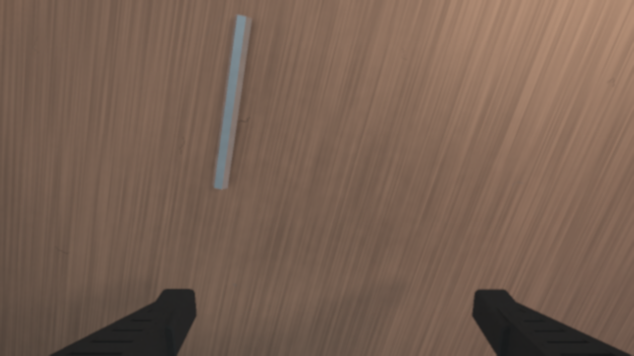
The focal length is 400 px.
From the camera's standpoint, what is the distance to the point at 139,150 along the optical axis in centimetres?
14.4

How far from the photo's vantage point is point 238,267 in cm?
15.4

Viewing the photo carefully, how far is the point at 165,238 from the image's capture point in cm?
15.3

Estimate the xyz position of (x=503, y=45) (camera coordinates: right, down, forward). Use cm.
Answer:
(6.0, -4.2, 12.9)

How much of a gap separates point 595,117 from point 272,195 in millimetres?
112

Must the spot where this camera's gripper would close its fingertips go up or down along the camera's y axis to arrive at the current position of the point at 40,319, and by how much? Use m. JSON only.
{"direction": "down", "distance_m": 0.020}

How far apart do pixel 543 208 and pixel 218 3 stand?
0.429 ft

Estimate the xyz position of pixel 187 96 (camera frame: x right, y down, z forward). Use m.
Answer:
(-0.044, -0.028, 0.138)

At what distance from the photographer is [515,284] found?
151mm

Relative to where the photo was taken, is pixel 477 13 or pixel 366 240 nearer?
pixel 477 13

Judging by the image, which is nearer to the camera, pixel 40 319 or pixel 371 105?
pixel 371 105

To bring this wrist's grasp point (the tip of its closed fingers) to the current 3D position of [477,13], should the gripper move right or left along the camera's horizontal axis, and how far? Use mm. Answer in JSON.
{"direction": "right", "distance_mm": 45}

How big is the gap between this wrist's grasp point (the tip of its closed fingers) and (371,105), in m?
0.065

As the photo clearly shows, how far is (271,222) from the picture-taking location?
149 mm

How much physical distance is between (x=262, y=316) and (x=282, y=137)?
73 millimetres

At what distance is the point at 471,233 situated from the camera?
5.77 inches

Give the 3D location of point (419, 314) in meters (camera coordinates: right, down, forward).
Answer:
(0.040, 0.053, 0.157)

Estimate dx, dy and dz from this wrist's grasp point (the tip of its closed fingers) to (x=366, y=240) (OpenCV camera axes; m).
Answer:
(0.013, -0.014, 0.028)

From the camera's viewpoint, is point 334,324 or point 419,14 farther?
point 334,324

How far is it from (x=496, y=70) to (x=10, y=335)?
21.4 cm

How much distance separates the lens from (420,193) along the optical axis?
0.143 metres

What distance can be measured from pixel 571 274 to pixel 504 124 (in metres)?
0.064

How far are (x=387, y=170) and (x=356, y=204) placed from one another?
0.054ft

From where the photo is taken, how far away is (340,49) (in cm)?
13.1

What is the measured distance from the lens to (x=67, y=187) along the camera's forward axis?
0.487ft
